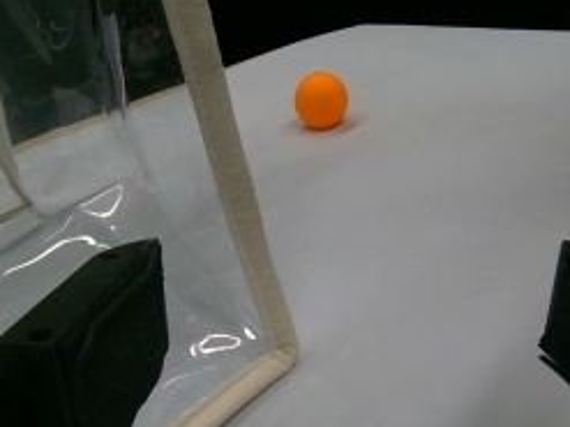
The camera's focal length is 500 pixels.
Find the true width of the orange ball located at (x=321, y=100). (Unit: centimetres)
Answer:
roughly 3.8 centimetres
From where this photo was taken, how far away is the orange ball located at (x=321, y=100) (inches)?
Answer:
roughly 13.9 inches
